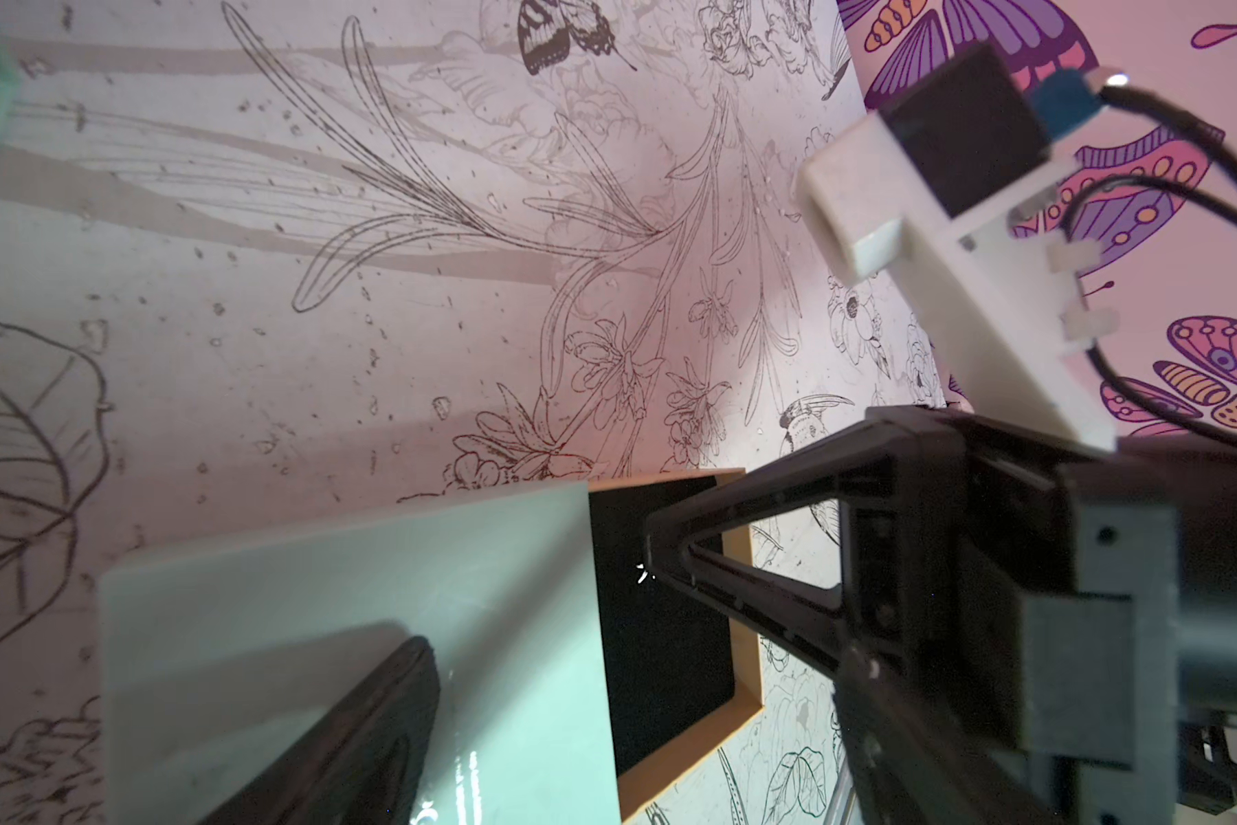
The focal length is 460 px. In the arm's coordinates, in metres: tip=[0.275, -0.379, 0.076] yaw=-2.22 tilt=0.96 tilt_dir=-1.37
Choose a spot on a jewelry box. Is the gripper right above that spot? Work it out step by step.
Jewelry box: at (357, 585)
Where the gripper would land: (552, 636)
Error right in the image ≈ -0.045 m
Error up in the image ≈ 0.017 m
Image right, in the arm's axes = (cos(yaw), sin(yaw)) = (cos(-2.22), sin(-2.22)) = (-0.605, -0.797)
Image up, in the arm's axes = (-sin(yaw), cos(yaw)) = (0.797, -0.605)
Move = error right × image right + error up × image up = -0.045 × (-0.605, -0.797) + 0.017 × (0.797, -0.605) = (0.041, 0.026) m
Target = tip + move = (0.275, -0.379) + (0.041, 0.026) = (0.316, -0.353) m
Distance to move = √(0.041² + 0.026²) = 0.049 m
Lined up (within 0.02 m)? 0.049 ≥ 0.02, so no
